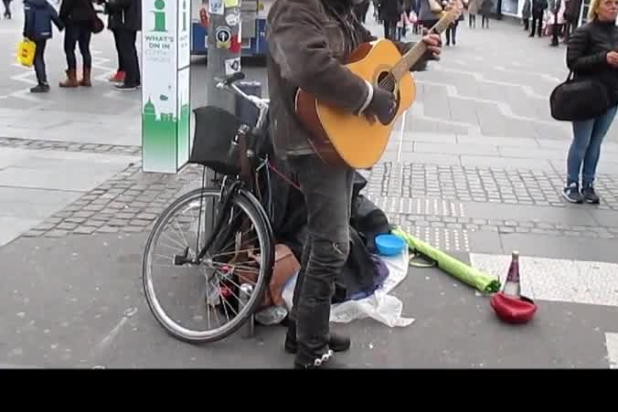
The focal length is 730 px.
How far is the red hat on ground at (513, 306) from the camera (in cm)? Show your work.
Edges: (490, 303), (536, 310)
True size ~ 23.1 cm
Size in pixels = sqrt((536 - 490)**2 + (310 - 303)**2) = 47 px
Distance from the camera = focal length * true size / size in pixels = 730 * 23.1 / 47 = 358.8 cm
